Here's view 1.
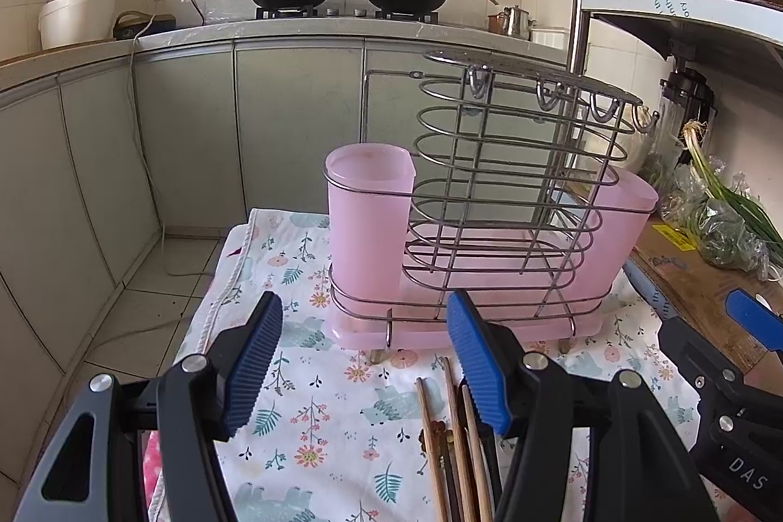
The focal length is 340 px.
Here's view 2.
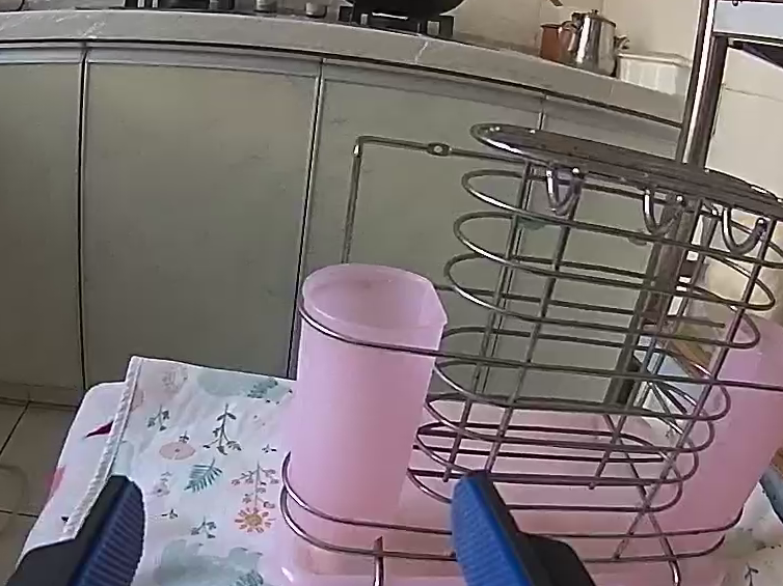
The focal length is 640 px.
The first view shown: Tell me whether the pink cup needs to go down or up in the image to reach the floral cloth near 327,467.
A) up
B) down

B)

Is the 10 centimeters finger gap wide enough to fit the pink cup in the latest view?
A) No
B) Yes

B)

